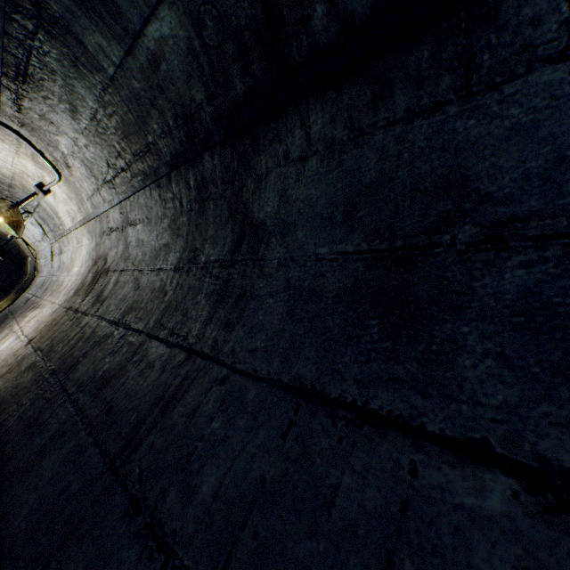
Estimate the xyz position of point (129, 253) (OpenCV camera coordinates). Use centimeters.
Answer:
(-102, -21, 186)

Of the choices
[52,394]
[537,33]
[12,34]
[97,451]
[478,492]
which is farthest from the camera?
[12,34]

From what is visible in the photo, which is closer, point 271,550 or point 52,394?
point 271,550

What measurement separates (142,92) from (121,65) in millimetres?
125

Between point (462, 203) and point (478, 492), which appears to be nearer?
point (478, 492)

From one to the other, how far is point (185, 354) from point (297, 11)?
3.33ft

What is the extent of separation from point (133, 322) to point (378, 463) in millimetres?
1210

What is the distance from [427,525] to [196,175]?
1.34 meters

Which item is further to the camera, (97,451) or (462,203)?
(97,451)

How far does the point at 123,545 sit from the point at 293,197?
2.93ft

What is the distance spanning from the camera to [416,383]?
451 mm

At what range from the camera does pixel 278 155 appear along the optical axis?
0.92 m

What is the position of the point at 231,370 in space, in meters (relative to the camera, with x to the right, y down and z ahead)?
(-0.14, 0.22, 0.72)

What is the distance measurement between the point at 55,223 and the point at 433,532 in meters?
4.56

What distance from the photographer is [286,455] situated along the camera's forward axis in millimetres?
497

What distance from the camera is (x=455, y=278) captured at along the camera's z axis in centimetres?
50

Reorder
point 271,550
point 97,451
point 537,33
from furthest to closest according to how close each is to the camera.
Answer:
point 97,451, point 537,33, point 271,550

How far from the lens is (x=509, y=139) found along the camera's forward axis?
51 centimetres

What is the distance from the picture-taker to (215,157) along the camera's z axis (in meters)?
1.16

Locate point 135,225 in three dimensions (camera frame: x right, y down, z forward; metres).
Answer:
(-0.96, -0.38, 1.84)

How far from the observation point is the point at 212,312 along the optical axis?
3.08 ft

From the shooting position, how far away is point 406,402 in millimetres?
445

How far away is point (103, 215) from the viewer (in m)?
2.29
